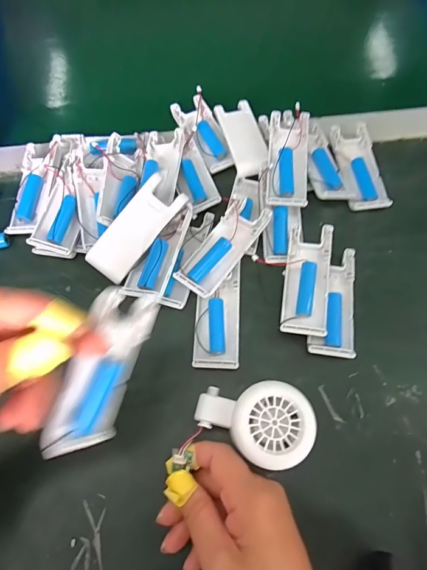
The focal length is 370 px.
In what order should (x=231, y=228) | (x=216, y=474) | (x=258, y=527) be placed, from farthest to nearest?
(x=231, y=228), (x=216, y=474), (x=258, y=527)

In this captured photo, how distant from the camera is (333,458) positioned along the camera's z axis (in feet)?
0.958

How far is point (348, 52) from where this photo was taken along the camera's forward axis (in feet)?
2.636

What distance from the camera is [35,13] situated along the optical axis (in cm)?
62.2

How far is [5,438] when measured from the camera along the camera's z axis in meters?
0.305

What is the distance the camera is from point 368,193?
0.379 metres

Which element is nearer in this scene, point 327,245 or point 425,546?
point 425,546

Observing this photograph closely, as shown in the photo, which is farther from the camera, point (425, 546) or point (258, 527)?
point (425, 546)

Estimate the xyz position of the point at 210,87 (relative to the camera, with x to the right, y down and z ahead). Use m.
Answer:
(-0.006, -0.451, 0.838)

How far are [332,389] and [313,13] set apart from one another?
800mm

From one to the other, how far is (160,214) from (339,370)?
0.690ft

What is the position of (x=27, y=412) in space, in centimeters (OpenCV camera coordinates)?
(-10.8, 7.4, 21.2)

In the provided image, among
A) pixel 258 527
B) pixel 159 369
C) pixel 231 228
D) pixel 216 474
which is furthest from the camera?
pixel 231 228

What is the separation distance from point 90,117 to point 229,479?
791 millimetres

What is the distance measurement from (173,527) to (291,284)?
0.216 m

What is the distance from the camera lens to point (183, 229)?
34.9 centimetres

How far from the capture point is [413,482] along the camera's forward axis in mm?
283

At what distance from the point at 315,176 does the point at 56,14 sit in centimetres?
58.8

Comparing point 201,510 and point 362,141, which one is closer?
point 201,510

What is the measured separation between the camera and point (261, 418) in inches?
10.11

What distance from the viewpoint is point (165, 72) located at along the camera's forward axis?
31.08 inches

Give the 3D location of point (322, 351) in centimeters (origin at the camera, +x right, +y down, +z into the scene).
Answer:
(9.5, 5.8, 31.9)

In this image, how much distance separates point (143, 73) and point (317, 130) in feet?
1.780
